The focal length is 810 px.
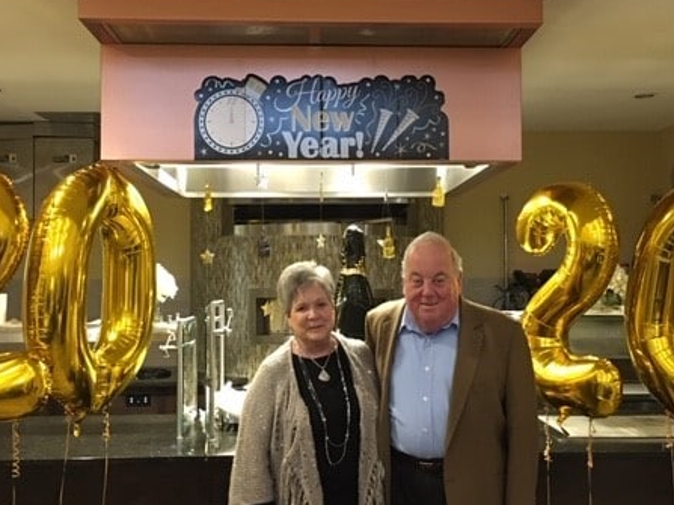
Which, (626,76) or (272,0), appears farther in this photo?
(626,76)

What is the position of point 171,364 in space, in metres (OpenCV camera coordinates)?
(-0.82, 0.55, 4.05)

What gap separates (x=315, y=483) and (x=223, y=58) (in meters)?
1.39

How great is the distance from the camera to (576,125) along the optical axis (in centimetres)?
512

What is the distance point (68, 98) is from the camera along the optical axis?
14.2ft

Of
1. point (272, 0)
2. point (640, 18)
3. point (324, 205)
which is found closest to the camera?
point (272, 0)

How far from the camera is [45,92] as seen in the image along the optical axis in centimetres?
416

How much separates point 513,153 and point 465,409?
3.40 ft

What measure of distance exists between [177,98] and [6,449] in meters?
1.23

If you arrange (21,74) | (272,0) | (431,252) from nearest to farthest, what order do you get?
(431,252) < (272,0) < (21,74)

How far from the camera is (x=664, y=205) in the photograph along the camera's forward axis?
204cm

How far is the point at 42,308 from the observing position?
6.08 feet

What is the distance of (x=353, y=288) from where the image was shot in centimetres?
274

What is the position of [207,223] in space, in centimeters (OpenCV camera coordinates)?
(-80, -18, 502)

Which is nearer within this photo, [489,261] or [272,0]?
[272,0]

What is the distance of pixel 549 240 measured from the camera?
2262 millimetres

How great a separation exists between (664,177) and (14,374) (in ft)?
14.7

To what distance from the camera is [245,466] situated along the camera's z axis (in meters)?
1.86

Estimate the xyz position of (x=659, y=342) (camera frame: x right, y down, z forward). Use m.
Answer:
(0.81, 0.23, 2.03)

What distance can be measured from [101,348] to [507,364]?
1013 millimetres

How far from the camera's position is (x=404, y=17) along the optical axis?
7.88 ft

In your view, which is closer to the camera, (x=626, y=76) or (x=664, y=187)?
(x=626, y=76)

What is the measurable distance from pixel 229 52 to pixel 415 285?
1108mm
